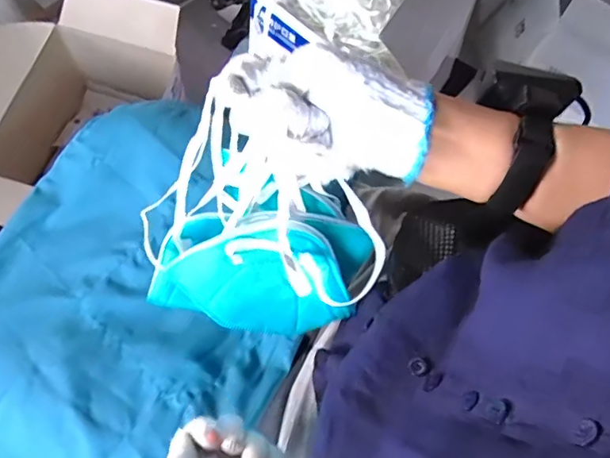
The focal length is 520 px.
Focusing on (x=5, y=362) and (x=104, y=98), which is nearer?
(x=5, y=362)

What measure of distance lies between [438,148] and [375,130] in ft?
0.149

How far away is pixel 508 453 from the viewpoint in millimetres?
229

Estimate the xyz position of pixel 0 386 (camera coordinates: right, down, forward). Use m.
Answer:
(-0.268, 0.138, 0.449)

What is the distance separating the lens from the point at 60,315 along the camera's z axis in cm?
47.0

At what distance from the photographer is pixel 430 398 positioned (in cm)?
30.7

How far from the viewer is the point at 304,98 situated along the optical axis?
0.353m

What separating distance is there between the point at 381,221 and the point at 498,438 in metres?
0.261

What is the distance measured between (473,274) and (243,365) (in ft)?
0.693

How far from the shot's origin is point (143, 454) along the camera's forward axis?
0.412m

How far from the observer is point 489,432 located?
24.7 cm

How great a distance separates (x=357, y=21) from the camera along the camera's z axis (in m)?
0.608

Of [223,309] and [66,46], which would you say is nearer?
[223,309]

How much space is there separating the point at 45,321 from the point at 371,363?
1.010 feet

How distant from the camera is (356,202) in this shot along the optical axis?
35.4 centimetres

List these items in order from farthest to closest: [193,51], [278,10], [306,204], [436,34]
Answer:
[193,51] > [436,34] > [278,10] > [306,204]

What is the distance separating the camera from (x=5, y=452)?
0.463 meters

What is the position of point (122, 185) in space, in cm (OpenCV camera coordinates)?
(-18.3, -4.4, 51.6)

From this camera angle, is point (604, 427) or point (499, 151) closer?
point (604, 427)

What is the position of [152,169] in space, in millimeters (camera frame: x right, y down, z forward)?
(-152, -59, 515)

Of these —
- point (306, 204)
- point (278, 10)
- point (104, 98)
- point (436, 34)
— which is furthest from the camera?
point (104, 98)

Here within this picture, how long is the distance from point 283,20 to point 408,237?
35.2 cm

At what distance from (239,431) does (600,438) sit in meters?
0.224
